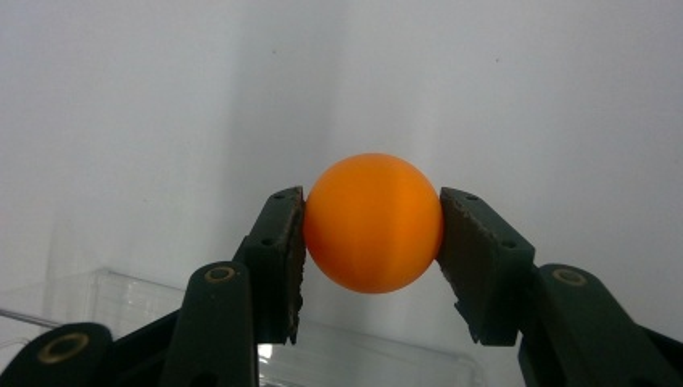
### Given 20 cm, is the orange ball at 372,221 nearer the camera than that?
Yes.

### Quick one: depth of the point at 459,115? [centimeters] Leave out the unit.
18.9

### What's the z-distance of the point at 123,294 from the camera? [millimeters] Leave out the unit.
235

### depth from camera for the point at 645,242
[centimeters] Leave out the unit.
17.3

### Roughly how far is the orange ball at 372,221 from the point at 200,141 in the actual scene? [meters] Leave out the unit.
0.177

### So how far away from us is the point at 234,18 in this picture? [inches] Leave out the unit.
8.6

